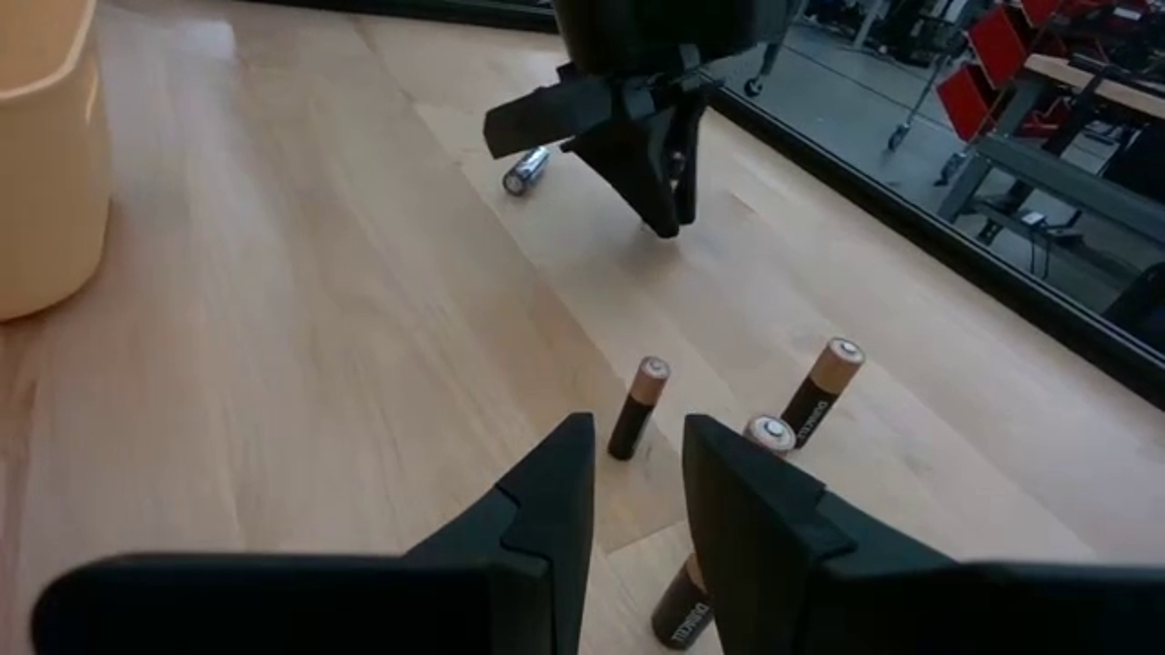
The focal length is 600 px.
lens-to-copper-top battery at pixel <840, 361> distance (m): 0.204
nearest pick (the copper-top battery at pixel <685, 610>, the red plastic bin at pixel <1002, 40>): copper-top battery
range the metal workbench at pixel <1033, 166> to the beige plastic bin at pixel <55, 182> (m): 2.645
